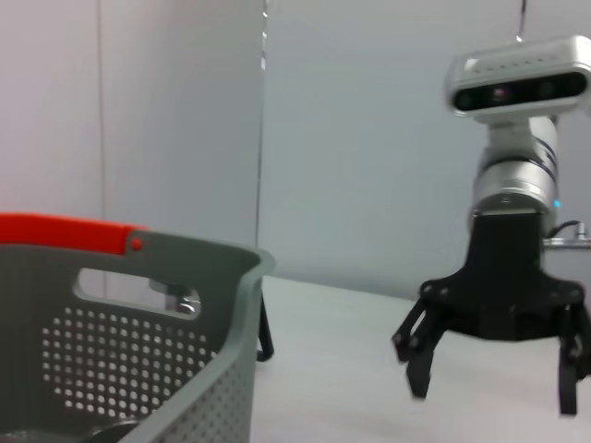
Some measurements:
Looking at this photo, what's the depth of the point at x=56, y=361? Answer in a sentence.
Its depth is about 459 mm.
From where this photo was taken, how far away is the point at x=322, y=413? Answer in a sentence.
It's 543 mm away.
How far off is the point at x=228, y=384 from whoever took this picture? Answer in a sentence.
The camera is 326 mm from the point at x=228, y=384.
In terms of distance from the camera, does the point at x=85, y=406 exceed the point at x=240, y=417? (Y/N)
Y
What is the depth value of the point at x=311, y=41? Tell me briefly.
Somewhere near 894 mm.
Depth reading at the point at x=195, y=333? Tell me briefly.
Roughly 420 mm from the viewpoint.
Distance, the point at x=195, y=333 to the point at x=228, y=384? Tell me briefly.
Looks like 101 mm.
